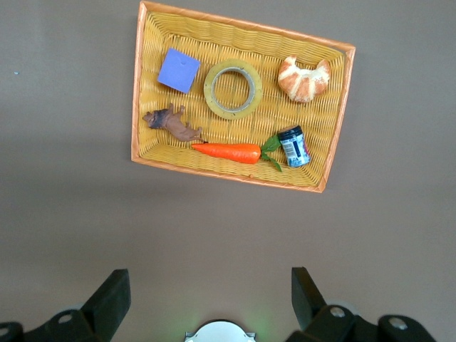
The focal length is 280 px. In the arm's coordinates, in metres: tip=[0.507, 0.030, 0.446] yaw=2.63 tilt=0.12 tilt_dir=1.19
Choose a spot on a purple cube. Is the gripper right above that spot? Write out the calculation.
Purple cube: at (179, 68)
Where the gripper would land: (218, 152)
Error right in the picture ≈ -0.066 m
Error up in the picture ≈ 0.161 m
Picture right, in the arm's axes = (cos(yaw), sin(yaw)) = (cos(2.63), sin(2.63)) = (-0.872, 0.490)
Picture up, in the arm's axes = (-sin(yaw), cos(yaw)) = (-0.490, -0.872)
Move = error right · picture right + error up · picture up = -0.066 · (-0.872, 0.490) + 0.161 · (-0.490, -0.872) = (-0.021, -0.173) m
New position = tip + move = (0.507, 0.030) + (-0.021, -0.173) = (0.486, -0.143) m
Distance to move = √((-0.021)² + (-0.173)²) = 0.174 m
Lined up (within 0.02 m)? 0.174 ≥ 0.02, so no
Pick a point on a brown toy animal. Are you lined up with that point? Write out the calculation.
Brown toy animal: at (164, 117)
Where the gripper would land: (218, 152)
Error right in the picture ≈ -0.102 m
Error up in the picture ≈ 0.073 m
Picture right, in the arm's axes = (cos(yaw), sin(yaw)) = (cos(2.63), sin(2.63)) = (-0.872, 0.490)
Picture up, in the arm's axes = (-sin(yaw), cos(yaw)) = (-0.490, -0.872)
Move = error right · picture right + error up · picture up = -0.102 · (-0.872, 0.490) + 0.073 · (-0.490, -0.872) = (0.053, -0.114) m
New position = tip + move = (0.507, 0.030) + (0.053, -0.114) = (0.560, -0.084) m
Distance to move = √(0.053² + (-0.114)²) = 0.126 m
Lined up (within 0.02 m)? 0.126 ≥ 0.02, so no
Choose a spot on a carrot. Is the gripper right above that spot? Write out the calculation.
Carrot: at (247, 153)
Where the gripper would land: (218, 152)
Error right in the picture ≈ 0.058 m
Error up in the picture ≈ -0.002 m
Picture right, in the arm's axes = (cos(yaw), sin(yaw)) = (cos(2.63), sin(2.63)) = (-0.872, 0.490)
Picture up, in the arm's axes = (-sin(yaw), cos(yaw)) = (-0.490, -0.872)
Move = error right · picture right + error up · picture up = 0.058 · (-0.872, 0.490) + (-0.002) · (-0.490, -0.872) = (-0.050, 0.030) m
New position = tip + move = (0.507, 0.030) + (-0.050, 0.030) = (0.457, 0.060) m
Distance to move = √((-0.050)² + 0.030²) = 0.058 m
Lined up (within 0.02 m)? 0.058 ≥ 0.02, so no
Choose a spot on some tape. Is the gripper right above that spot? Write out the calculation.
Tape: at (241, 67)
Where the gripper would land: (218, 152)
Error right in the picture ≈ 0.045 m
Error up in the picture ≈ 0.164 m
Picture right, in the arm's axes = (cos(yaw), sin(yaw)) = (cos(2.63), sin(2.63)) = (-0.872, 0.490)
Picture up, in the arm's axes = (-sin(yaw), cos(yaw)) = (-0.490, -0.872)
Move = error right · picture right + error up · picture up = 0.045 · (-0.872, 0.490) + 0.164 · (-0.490, -0.872) = (-0.120, -0.121) m
New position = tip + move = (0.507, 0.030) + (-0.120, -0.121) = (0.387, -0.091) m
Distance to move = √((-0.120)² + (-0.121)²) = 0.170 m
Lined up (within 0.02 m)? 0.170 ≥ 0.02, so no
